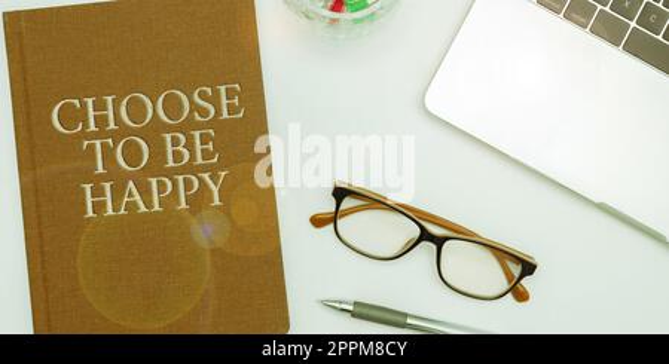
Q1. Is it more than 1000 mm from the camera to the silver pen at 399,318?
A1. No

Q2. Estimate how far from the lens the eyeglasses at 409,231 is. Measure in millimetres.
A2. 638 mm

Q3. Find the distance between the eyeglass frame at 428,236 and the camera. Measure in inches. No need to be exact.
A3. 25 in

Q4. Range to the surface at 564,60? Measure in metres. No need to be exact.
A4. 0.62 m

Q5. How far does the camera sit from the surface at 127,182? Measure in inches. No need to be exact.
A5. 25 in

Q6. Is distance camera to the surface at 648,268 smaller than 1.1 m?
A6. Yes

